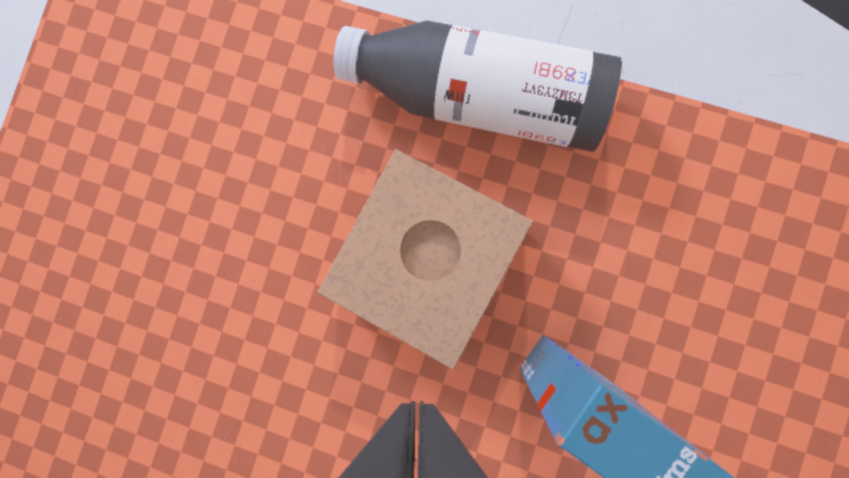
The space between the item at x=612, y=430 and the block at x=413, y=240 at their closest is 3.6 cm.
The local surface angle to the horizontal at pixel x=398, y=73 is 39 degrees.
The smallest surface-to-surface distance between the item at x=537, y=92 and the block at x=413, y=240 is 2.6 cm.
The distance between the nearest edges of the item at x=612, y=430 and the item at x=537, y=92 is 10.7 cm.
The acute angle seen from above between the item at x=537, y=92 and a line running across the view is 13 degrees.
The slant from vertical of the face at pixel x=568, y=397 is 0 degrees.
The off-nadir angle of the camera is 6 degrees.
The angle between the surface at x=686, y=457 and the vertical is 89 degrees.
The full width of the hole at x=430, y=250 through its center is 3.2 cm.
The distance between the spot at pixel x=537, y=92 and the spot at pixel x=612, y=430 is 17.2 cm.
